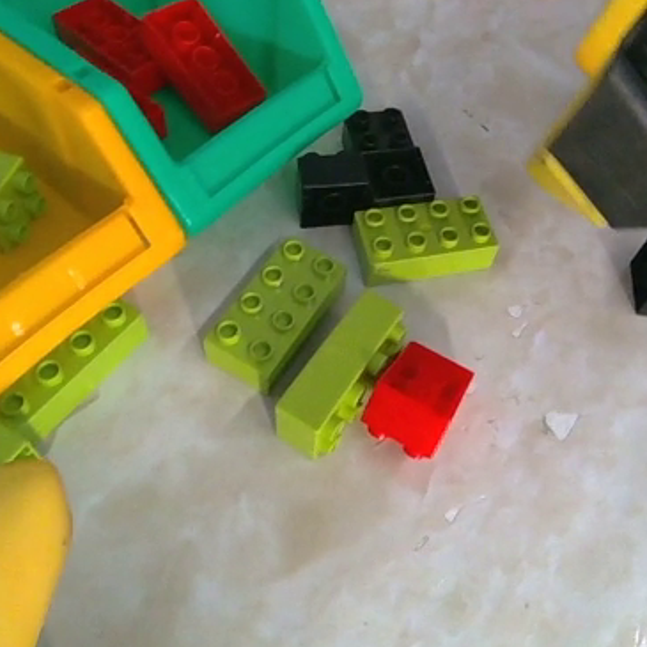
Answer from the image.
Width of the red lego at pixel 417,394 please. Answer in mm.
Just about 31 mm.
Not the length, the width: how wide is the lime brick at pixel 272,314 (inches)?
Just about 1.3 in.
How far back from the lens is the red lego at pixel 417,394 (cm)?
Close to 27.0 cm.
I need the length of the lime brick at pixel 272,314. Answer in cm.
6.5 cm, roughly.
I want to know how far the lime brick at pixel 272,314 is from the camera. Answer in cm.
Around 29.3 cm.
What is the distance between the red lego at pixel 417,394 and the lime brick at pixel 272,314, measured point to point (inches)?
2.8 in or so.
